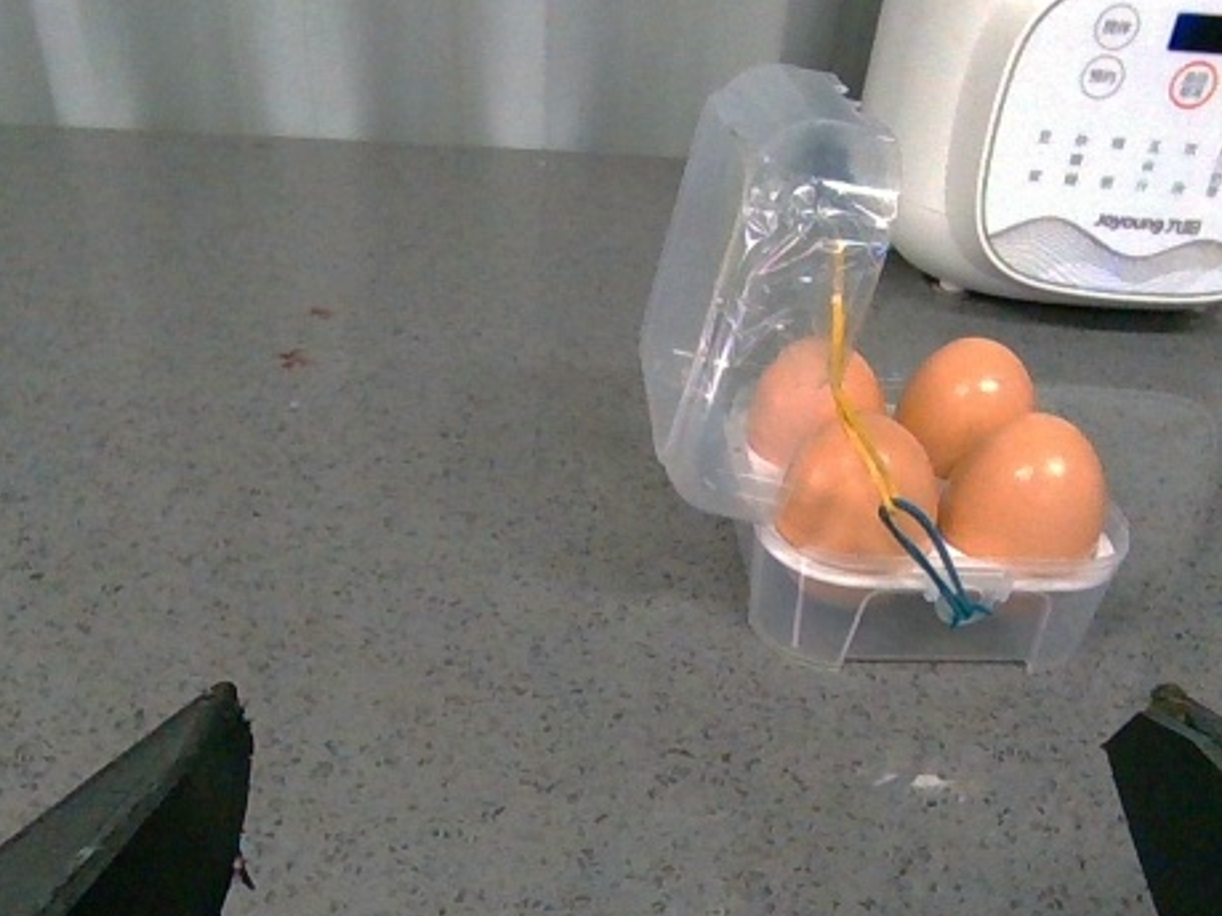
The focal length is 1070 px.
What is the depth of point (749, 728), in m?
0.259
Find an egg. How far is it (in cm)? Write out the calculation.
Position in the image: (1028, 491)
Edge pixels: (946, 487), (1106, 487)
Size in pixels = 1106 - 946 = 160 px
Real size ≈ 3.9 cm
Depth = focal length * real size / size in pixels = 1070 * 3.9 / 160 = 26.1 cm
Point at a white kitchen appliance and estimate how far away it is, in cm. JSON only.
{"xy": [1124, 73], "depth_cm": 42.4}
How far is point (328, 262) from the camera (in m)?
0.527
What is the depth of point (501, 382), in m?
0.419
